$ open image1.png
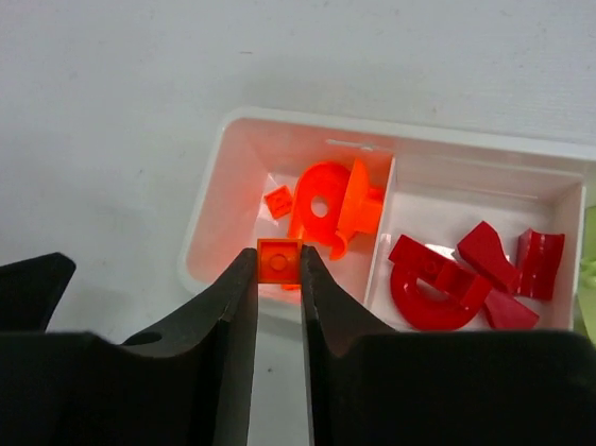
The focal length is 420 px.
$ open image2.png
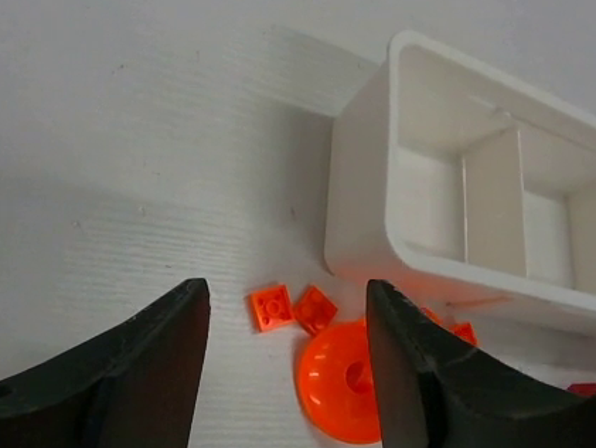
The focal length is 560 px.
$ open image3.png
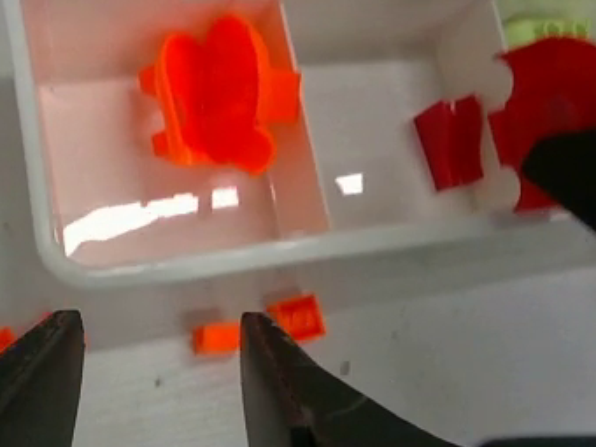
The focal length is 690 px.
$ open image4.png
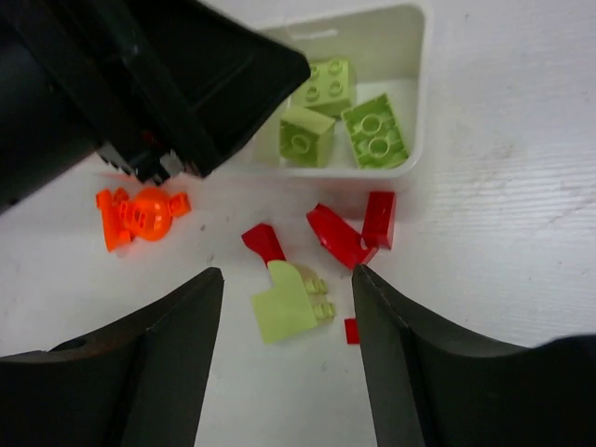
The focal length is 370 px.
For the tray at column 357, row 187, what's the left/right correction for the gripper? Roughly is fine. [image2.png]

right 23 mm

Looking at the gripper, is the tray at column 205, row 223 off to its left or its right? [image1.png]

left

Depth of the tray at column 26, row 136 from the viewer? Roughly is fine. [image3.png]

roughly 177 mm

